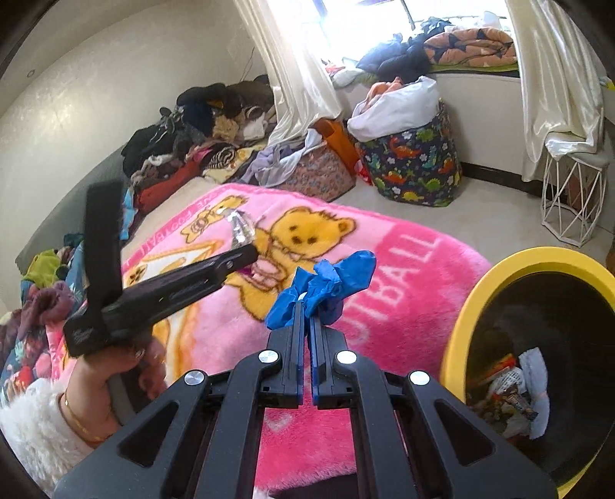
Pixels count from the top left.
Query: Which is the more faraway one, pixel 289,342 or pixel 269,253?
Result: Pixel 269,253
Query: Could you estimate how far pixel 188,144 is from the camera? Roughly is fine.
Result: 56 inches
Query: What's the range from the camera to pixel 430,135? Roughly is fine.
Result: 32 inches
Query: Length of the straight line joining pixel 430,135 and pixel 269,253? Roughly is fine.
Result: 35 inches
Query: Guess how far pixel 437,135 is from the lens. Roughly is fine.
Result: 33 inches
